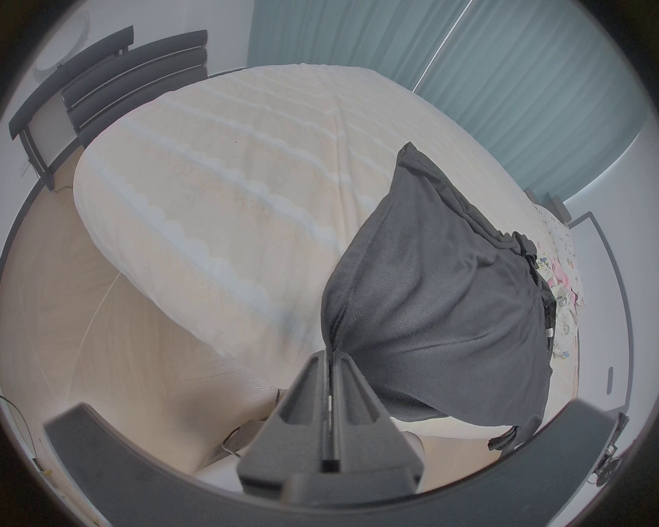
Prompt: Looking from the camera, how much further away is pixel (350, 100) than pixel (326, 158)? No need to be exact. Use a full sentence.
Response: The camera's distance to pixel (350, 100) is greater than its distance to pixel (326, 158) by 125 millimetres.

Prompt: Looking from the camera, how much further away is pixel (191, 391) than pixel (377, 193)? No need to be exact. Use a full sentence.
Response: The camera's distance to pixel (191, 391) is greater than its distance to pixel (377, 193) by 161 millimetres.

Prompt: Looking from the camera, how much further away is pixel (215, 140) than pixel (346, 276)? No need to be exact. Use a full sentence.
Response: The camera's distance to pixel (215, 140) is greater than its distance to pixel (346, 276) by 27 millimetres.

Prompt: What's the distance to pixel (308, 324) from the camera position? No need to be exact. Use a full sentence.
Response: Pixel (308, 324) has a depth from the camera of 121 millimetres.

